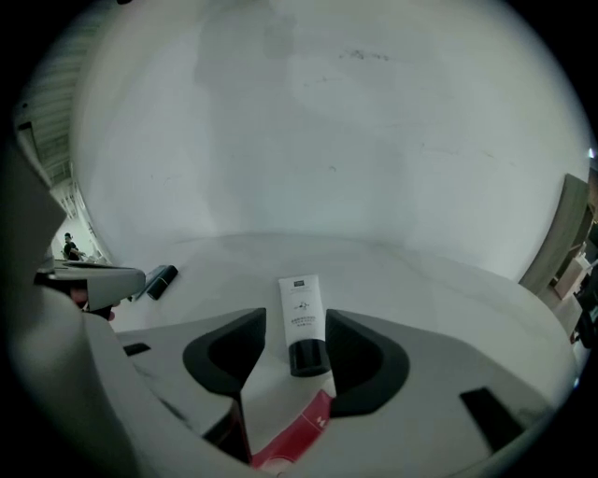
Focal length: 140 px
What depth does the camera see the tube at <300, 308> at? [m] That's 0.131 metres.
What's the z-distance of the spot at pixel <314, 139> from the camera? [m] Around 0.192 metres.
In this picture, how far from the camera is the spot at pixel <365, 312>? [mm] Roughly 135 millimetres from the viewpoint.
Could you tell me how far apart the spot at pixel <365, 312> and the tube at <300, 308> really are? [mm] Best guess: 73 millimetres.
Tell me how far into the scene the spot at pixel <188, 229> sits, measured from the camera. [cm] Somewhere near 34.9 centimetres.
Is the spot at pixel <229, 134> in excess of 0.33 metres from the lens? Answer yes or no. no
